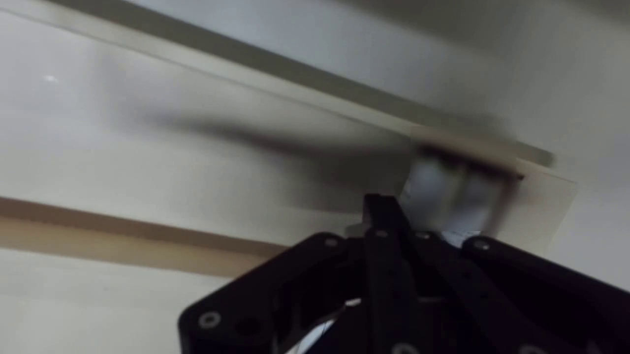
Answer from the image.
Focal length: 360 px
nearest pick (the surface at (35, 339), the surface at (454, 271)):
the surface at (454, 271)
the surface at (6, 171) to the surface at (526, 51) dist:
23.9 cm
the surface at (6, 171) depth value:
14.1 cm
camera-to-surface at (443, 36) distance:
16.8 cm
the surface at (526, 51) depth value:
18.2 cm
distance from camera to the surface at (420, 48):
16.8 cm
